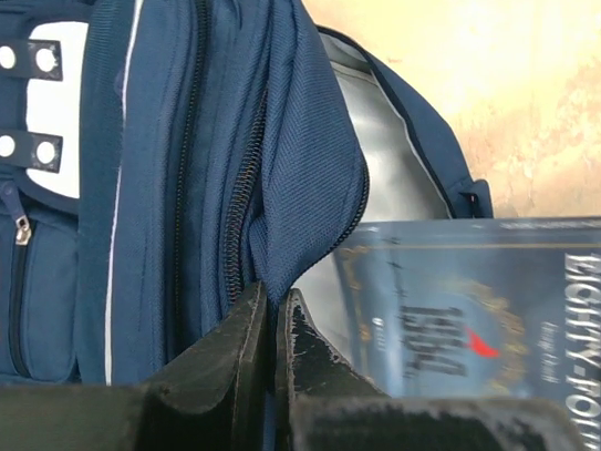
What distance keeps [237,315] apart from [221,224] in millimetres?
41

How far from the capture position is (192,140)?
0.160m

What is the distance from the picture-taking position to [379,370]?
314 mm

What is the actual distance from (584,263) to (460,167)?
0.447 ft

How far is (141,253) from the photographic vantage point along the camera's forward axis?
16.1 cm

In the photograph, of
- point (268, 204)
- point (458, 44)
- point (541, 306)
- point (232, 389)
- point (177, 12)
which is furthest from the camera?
point (458, 44)

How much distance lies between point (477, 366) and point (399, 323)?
0.170 feet

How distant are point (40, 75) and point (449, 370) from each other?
30.4cm

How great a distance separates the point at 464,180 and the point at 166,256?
0.270 meters

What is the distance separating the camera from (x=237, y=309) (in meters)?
0.117

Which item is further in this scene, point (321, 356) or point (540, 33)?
point (540, 33)

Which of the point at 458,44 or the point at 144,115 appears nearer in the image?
the point at 144,115

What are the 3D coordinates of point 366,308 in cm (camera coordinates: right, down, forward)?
(4.2, 5.3, 30.6)

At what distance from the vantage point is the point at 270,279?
0.132 metres

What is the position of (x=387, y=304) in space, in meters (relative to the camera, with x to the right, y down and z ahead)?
(0.054, 0.049, 0.299)

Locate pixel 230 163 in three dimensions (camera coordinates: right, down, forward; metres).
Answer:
(-0.021, -0.019, 0.146)

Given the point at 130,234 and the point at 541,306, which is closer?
the point at 130,234

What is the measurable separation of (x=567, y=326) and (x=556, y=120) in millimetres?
239

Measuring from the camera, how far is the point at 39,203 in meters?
0.294

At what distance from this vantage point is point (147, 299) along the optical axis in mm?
160

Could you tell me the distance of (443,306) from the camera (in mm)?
286

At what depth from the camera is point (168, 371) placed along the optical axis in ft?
0.272

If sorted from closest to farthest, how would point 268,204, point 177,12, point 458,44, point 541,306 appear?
1. point 268,204
2. point 177,12
3. point 541,306
4. point 458,44
